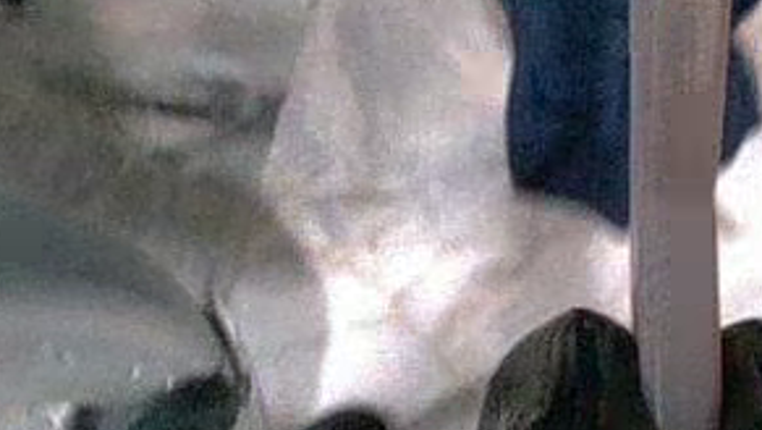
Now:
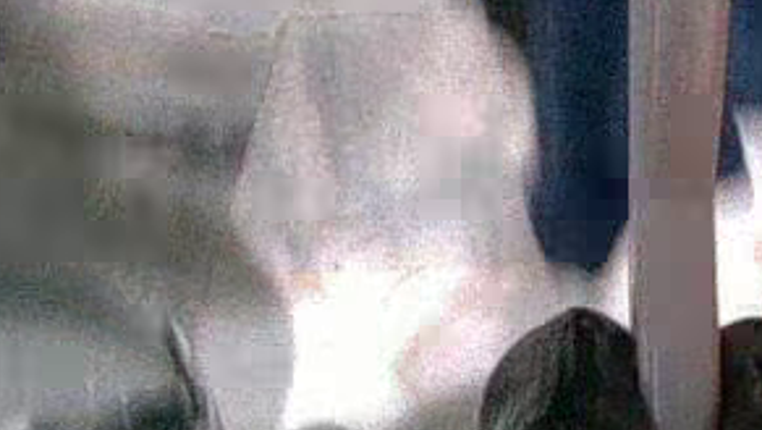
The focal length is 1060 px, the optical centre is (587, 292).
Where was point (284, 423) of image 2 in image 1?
[318, 401]
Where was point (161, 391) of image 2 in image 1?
[205, 372]
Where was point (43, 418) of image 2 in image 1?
[88, 399]
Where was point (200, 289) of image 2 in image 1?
[235, 265]
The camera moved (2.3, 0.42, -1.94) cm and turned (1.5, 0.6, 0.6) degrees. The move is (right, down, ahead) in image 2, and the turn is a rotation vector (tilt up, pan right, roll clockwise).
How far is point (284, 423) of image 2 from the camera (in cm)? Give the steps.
Same point in image 1: (318, 401)
Lens distortion: small
Corrected for the turn = (318, 401) rotated by (-1.5, -0.6, -0.6) degrees = (307, 432)
Shift in x = 307 − 284 = 23 px
Pixels from centre = 307 − 587 = -280 px
Depth = (focal length × move right − pixels from centre × move ahead) / shift = (1060 × 2.3 − (-280) × (-1.94)) / 23 = (2438 − 543.2) / 23 = 1894.8 / 23 = 82.4 cm
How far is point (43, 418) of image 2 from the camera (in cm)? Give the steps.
Same point in image 1: (88, 399)
Lens distortion: small
Corrected for the turn = (88, 399) rotated by (-1.5, -0.6, -0.6) degrees = (74, 433)
Shift in x = 74 − 43 = 31 px
Pixels from centre = 74 − 587 = -513 px
Depth = (focal length × move right − pixels from centre × move ahead) / shift = (1060 × 2.3 − (-513) × (-1.94)) / 31 = (2438 − 995.22) / 31 = 1442.78 / 31 = 46.5 cm
